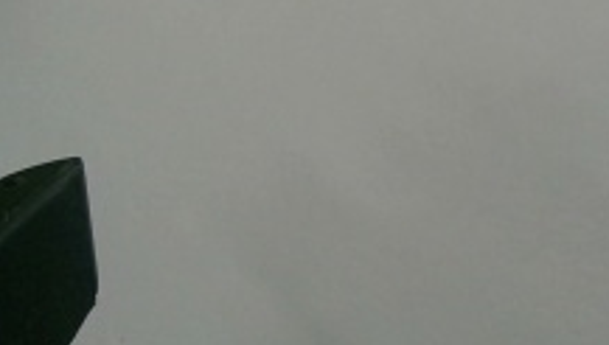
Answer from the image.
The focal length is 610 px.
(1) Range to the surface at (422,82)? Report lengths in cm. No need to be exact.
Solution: Roughly 25 centimetres.
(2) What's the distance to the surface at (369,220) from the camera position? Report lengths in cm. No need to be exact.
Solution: Estimated at 22 centimetres.
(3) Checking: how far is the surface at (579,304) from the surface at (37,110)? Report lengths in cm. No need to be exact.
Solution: My estimate is 23 centimetres.
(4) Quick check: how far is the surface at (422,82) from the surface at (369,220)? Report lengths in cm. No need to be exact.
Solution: Best guess: 7 centimetres.
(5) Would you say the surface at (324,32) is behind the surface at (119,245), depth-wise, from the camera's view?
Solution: yep
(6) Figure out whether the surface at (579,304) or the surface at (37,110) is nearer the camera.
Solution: The surface at (579,304) sits closer.
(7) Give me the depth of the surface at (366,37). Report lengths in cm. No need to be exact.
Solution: Roughly 27 centimetres.
